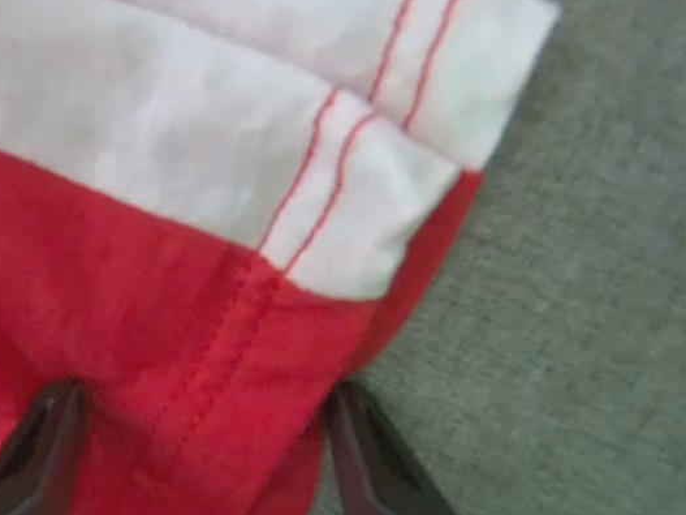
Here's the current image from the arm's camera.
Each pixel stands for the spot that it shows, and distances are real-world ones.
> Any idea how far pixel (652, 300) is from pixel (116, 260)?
7.1 cm or so.
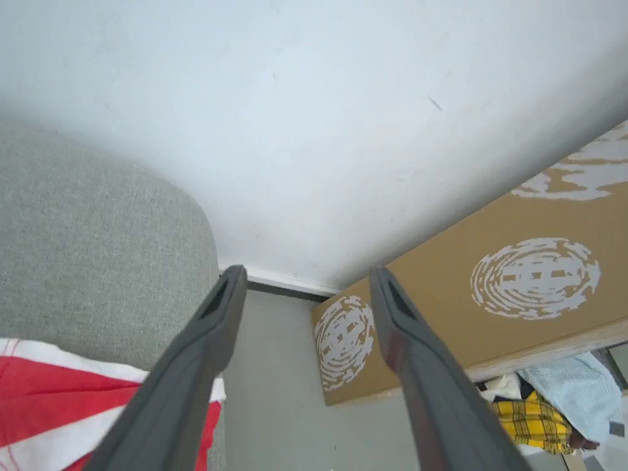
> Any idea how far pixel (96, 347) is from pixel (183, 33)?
31.1 cm or so.
